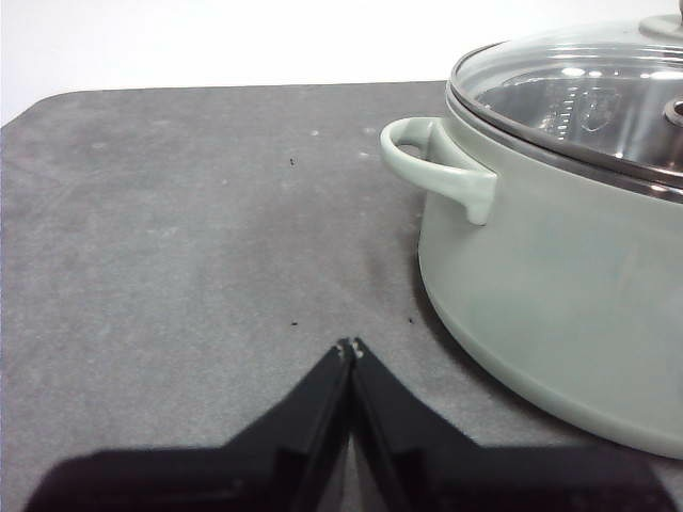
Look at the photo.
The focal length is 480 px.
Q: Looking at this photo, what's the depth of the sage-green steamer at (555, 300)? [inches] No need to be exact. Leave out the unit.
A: 8
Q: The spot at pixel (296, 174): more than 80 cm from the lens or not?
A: Nope.
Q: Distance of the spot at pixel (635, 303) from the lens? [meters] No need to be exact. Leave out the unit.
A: 0.18
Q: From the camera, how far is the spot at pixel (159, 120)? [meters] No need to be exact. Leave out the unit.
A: 0.61
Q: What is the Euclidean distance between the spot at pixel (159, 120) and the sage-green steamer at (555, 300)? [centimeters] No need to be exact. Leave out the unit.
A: 55
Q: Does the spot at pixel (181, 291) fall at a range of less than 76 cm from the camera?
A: Yep.
